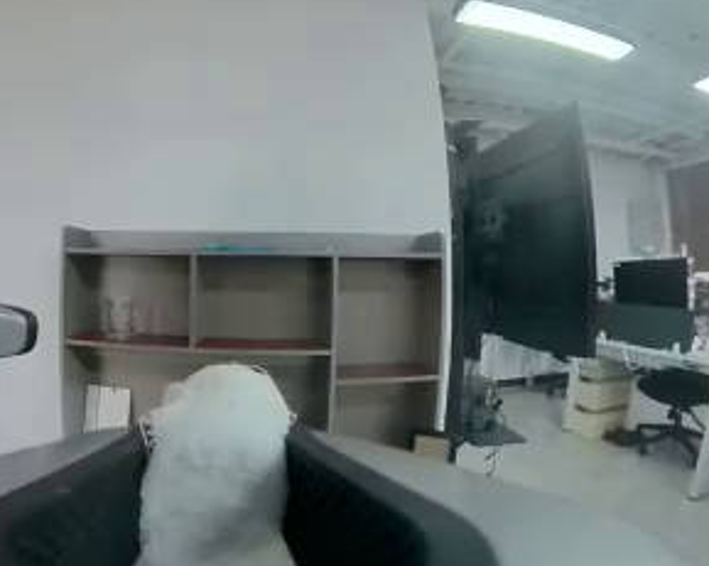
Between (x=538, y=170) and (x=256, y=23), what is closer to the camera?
(x=256, y=23)

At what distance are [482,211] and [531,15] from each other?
1176 millimetres

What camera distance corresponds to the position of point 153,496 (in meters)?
0.08

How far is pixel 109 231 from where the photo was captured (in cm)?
78.6

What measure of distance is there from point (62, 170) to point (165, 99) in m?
0.35

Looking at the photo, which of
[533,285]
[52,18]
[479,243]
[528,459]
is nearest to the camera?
[52,18]

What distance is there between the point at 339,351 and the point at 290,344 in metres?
0.15

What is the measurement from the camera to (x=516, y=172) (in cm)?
128.2

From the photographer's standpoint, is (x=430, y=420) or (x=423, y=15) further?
(x=423, y=15)

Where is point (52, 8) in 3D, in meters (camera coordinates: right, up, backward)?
(-0.860, 0.861, -0.693)

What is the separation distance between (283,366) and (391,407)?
31.7 centimetres

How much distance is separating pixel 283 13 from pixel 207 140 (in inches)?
17.86

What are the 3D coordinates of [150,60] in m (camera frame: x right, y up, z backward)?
(-0.521, 0.620, -0.793)

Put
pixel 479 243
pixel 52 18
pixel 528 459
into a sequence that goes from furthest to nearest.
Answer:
pixel 528 459 > pixel 479 243 > pixel 52 18

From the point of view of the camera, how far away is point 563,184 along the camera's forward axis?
109.2 cm

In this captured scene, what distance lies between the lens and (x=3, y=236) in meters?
0.70

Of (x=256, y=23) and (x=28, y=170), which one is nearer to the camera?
(x=28, y=170)

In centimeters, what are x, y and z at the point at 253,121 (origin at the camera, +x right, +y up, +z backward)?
(-24.4, 42.3, -88.0)

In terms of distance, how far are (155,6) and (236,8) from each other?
24.4 cm

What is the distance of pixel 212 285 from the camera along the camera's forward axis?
87.1cm

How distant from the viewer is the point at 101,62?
2.470ft

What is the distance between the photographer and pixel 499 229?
1.28 m

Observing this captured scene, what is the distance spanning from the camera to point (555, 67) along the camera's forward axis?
2817 millimetres
